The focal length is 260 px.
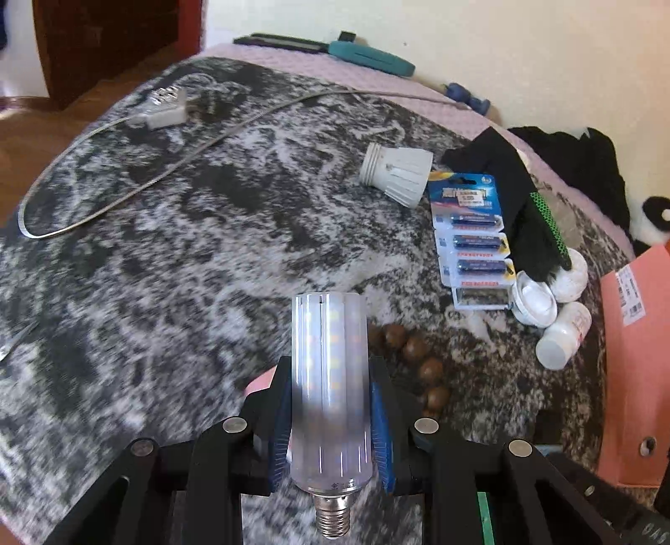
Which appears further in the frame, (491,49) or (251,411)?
(491,49)

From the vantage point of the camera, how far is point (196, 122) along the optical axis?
26.6 cm

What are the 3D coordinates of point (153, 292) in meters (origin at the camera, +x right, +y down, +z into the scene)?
(-0.127, 0.009, 0.184)

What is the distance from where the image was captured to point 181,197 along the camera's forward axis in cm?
22.2

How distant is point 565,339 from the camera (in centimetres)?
21.4

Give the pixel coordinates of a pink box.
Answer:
[640, 377]

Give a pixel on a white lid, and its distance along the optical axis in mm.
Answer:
(534, 303), 240 mm

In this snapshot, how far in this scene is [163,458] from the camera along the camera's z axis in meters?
0.06

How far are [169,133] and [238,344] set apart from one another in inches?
9.29

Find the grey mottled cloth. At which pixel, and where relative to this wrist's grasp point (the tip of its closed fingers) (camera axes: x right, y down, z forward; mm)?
(167, 293), offset (-116, -25, 55)

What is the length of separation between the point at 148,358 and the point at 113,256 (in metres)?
0.09

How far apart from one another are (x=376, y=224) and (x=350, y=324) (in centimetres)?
16.8

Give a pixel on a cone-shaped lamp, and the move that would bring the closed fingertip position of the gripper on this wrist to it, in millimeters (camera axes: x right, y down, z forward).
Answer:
[398,175], offset (58, -126, 114)

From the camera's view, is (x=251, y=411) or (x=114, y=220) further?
(x=114, y=220)

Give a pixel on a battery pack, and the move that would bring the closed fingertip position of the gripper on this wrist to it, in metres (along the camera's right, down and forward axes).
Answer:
(473, 234), offset (0.142, -0.080, 0.140)

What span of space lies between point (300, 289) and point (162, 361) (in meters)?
0.11

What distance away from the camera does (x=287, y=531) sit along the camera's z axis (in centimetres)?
14.3

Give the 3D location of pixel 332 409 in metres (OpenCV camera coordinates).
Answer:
(0.000, 0.046, 0.099)

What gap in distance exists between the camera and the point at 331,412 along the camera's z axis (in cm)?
9.8

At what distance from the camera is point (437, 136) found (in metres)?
0.35

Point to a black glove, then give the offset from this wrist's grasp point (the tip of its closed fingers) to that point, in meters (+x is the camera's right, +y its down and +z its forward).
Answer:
[532,209], offset (0.220, -0.112, 0.134)

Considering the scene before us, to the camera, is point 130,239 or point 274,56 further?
point 274,56

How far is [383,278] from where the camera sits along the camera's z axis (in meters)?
0.24
